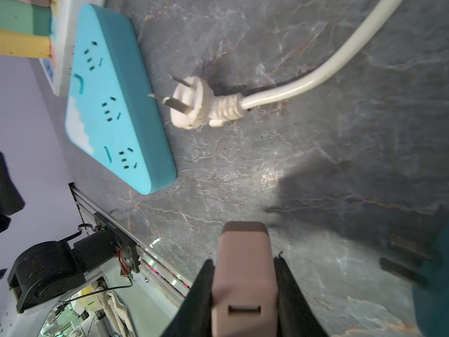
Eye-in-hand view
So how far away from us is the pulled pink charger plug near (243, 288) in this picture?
~6.9 cm

